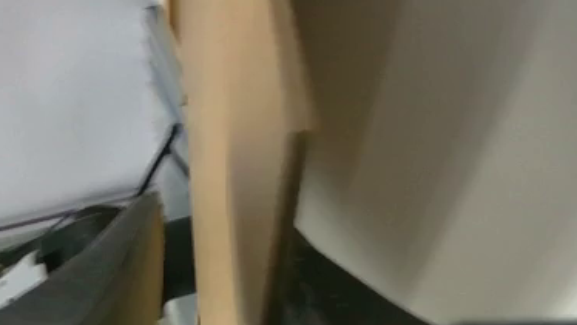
> Please tell me the depth of the spot at pixel x=113, y=233 as seen from the camera. Give it in mm. Roughly is fine. Spell it out.
One hundred ten millimetres.
> What is the range offset of the spot at pixel x=173, y=94 behind the spot at pixel x=409, y=147 in mm? Roughly is fine. Spell it out.
Four hundred twenty millimetres.
> Please report the distance between the lens and the spot at pixel x=59, y=210. Give it in mm. Roughly is fine. Spell it out.
Eight hundred eighty-three millimetres.
> Pick the nearer of the spot at pixel x=151, y=25 and the spot at pixel x=151, y=151.
The spot at pixel x=151, y=25.
> If I'm looking through this camera, how far away is the spot at pixel x=158, y=59 in mm? Roughly is fine. Spell it out.
Seven hundred thirty-four millimetres.
